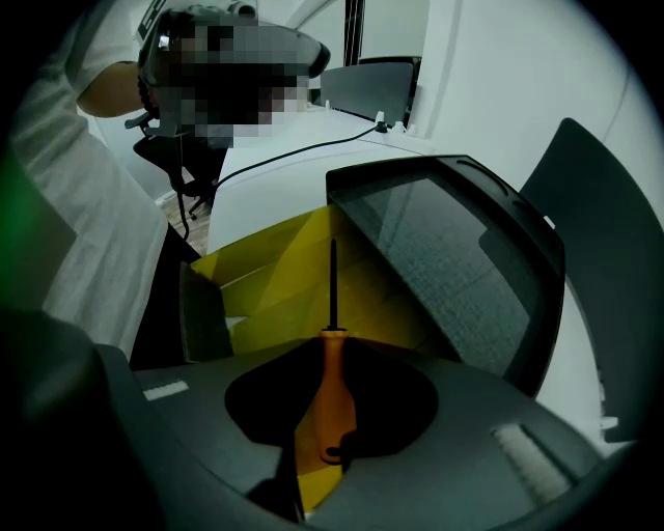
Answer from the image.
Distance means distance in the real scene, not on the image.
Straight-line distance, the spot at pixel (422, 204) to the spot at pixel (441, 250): 5.0 cm.
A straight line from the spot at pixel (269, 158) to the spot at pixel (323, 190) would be 21.0 cm long.
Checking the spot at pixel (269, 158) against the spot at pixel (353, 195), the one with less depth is the spot at pixel (353, 195).
